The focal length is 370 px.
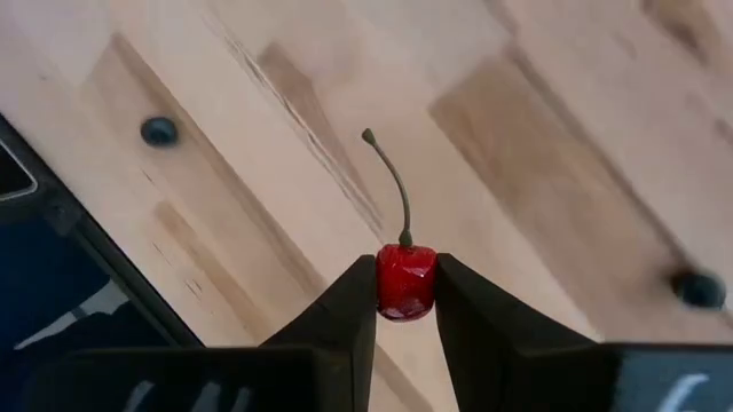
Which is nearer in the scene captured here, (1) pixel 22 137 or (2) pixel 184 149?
(2) pixel 184 149

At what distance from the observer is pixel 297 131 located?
160mm

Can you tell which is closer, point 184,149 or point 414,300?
point 414,300

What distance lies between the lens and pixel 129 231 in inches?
7.94

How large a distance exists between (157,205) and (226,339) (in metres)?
0.082

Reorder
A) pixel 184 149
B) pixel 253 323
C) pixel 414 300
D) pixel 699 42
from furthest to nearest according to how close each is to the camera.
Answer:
pixel 253 323, pixel 184 149, pixel 699 42, pixel 414 300

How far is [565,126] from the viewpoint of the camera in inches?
5.28

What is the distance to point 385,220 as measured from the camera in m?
0.162

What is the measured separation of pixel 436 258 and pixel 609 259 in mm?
86

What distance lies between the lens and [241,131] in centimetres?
16.7

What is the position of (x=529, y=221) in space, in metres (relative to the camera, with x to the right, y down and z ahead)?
(0.062, 0.006, 0.147)

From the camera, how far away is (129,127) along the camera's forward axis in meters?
0.182

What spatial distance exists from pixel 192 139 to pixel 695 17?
19.7cm

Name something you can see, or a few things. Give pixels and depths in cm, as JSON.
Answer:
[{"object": "small red cherry", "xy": [407, 282], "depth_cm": 9.7}]

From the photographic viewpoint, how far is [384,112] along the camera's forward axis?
5.86 inches

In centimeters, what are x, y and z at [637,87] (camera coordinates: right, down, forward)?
(9.0, -4.1, 12.5)

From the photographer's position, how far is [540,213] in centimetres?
14.5

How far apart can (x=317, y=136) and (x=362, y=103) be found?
2.4cm
